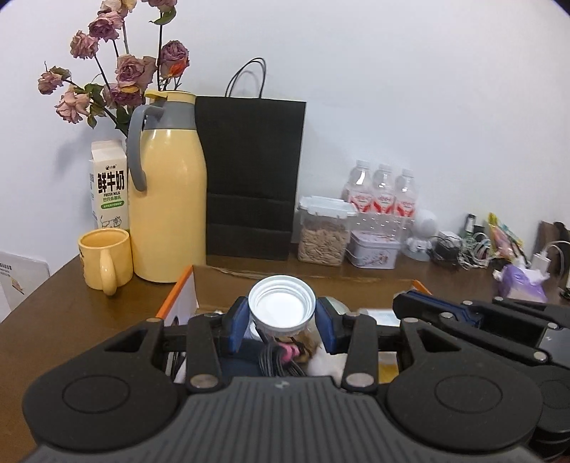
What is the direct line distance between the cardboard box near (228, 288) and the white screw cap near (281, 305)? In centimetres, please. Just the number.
21.5
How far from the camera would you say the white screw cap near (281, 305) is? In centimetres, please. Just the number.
14.9
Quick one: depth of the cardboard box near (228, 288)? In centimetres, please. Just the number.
34.9
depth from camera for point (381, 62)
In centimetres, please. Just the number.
53.1
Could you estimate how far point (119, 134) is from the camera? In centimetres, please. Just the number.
54.7
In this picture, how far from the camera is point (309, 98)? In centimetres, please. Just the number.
56.1
